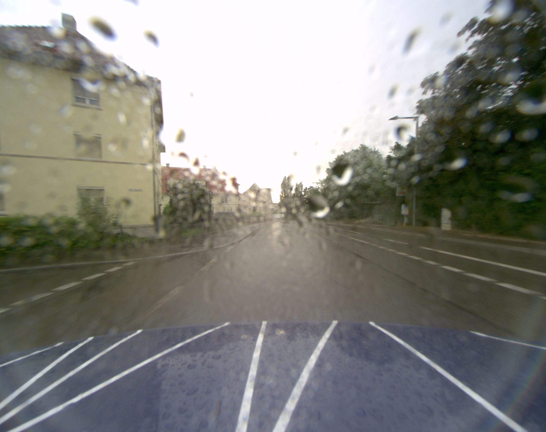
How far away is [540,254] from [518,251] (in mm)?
569

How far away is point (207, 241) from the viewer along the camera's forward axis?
13972mm

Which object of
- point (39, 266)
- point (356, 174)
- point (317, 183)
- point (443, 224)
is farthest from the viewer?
point (317, 183)

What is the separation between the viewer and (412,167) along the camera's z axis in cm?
1402

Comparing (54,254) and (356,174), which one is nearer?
(54,254)

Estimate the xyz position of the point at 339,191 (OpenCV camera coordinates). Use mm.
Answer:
(9586, -3493, 30792)

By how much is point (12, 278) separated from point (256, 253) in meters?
7.42

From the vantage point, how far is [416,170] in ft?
47.1

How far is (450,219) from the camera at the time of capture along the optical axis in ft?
43.0

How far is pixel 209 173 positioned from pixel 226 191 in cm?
560

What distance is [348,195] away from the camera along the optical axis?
91.1 feet

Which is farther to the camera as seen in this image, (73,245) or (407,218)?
(407,218)

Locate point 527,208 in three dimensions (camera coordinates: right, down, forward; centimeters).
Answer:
(984, -30, 846)

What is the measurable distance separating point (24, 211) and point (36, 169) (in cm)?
210

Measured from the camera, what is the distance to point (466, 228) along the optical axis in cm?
1168

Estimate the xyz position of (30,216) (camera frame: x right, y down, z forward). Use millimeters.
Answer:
(-11773, 21, 9634)

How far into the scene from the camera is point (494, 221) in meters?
9.72

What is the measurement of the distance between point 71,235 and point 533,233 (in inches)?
705

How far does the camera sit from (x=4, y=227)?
6.93 meters

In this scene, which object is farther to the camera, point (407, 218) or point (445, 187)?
point (407, 218)

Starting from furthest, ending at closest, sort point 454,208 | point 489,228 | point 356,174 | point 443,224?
point 356,174 > point 443,224 > point 454,208 > point 489,228

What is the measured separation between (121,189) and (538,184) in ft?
59.8

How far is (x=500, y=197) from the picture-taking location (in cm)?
961
